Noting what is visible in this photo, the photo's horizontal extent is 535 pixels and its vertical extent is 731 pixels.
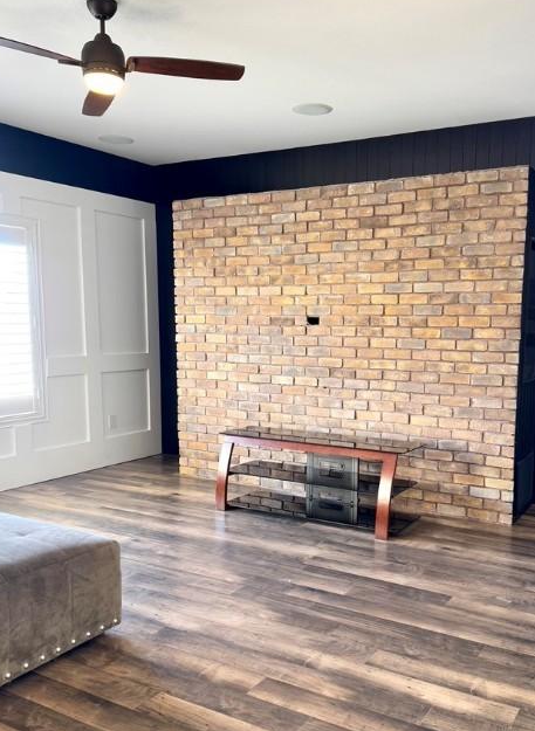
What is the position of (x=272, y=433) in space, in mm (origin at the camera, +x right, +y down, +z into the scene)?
(33, 473, 4484)

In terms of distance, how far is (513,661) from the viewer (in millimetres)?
2383

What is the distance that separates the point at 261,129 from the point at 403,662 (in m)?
3.77

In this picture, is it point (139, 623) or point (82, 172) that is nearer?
point (139, 623)

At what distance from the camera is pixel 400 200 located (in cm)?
427

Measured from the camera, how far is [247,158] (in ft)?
18.4

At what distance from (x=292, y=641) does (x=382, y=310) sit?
245 centimetres

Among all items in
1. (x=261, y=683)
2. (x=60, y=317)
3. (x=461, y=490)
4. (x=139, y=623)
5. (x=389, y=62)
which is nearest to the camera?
(x=261, y=683)

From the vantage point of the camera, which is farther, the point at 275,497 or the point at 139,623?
the point at 275,497

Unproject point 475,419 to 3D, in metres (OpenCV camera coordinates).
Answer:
(1.33, 0.35, 4.09)

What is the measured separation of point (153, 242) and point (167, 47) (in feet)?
9.51

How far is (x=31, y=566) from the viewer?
235cm

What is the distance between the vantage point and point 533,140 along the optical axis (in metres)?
4.42

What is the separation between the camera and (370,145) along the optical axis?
504cm

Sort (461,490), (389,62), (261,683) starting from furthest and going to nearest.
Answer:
(461,490) > (389,62) > (261,683)

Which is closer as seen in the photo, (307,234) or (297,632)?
(297,632)

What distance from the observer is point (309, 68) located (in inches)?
142

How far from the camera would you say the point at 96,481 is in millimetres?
5206

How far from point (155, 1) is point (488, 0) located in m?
1.43

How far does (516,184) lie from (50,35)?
105 inches

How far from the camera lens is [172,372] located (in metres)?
6.28

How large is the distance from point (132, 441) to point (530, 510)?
11.5 feet

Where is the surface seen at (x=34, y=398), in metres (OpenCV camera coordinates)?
(-1.81, 0.26, 5.10)
